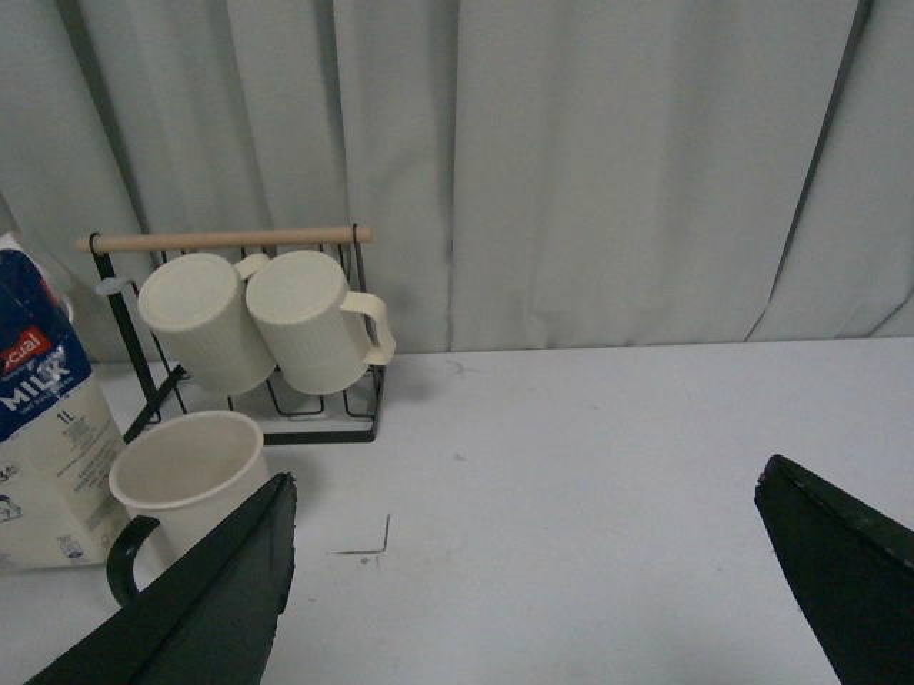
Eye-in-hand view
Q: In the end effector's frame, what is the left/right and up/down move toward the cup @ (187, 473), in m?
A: In the end effector's frame, pointing the fingers straight at the cup @ (187, 473) calls for a shift of 0.208 m to the left and 0.218 m down.
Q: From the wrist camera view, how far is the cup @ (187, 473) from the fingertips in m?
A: 0.385 m away.
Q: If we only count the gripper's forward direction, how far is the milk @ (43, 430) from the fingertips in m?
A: Roughly 0.187 m ahead of the tips.
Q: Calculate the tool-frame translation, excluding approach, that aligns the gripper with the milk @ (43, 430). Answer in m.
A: Move the gripper 0.253 m to the left and 0.138 m down.
